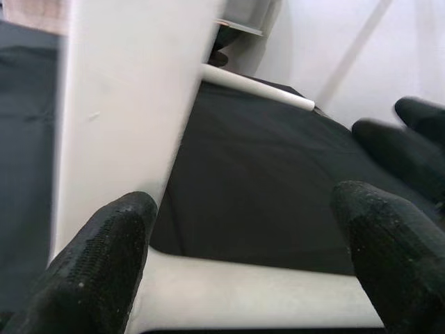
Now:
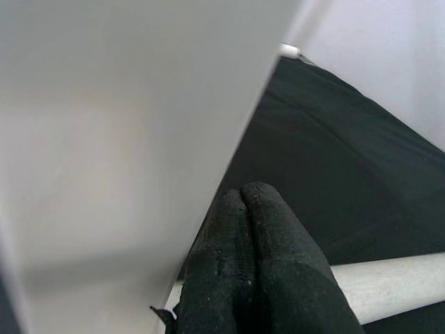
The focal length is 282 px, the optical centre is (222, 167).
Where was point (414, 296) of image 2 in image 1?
[344, 301]
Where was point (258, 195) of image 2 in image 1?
on the gripper
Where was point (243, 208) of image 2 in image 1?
on the gripper
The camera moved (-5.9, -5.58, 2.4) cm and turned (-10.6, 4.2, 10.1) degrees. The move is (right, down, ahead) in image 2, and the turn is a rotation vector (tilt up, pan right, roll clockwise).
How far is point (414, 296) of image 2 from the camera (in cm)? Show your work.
Match in image 1: (344, 301)
Lens distortion: small
Without the rotation = (344, 301) rotated by (10.6, -4.2, -10.1) degrees = (329, 220)
Shift in x = 329 − 414 = -85 px
Pixels from centre = 329 − 222 = 107 px
Depth = (focal length × move right − pixels from centre × move ahead) ÷ shift = (282 × (-5.9) − 107 × 2.4) ÷ (-85) = (-1663.8 − 256.8) ÷ (-85) = -1920.6 ÷ (-85) = 22.6 cm
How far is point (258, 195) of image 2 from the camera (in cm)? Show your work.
Match in image 1: it moves with the camera, so can't triangulate
Depth by eye ≈ 8.0 cm
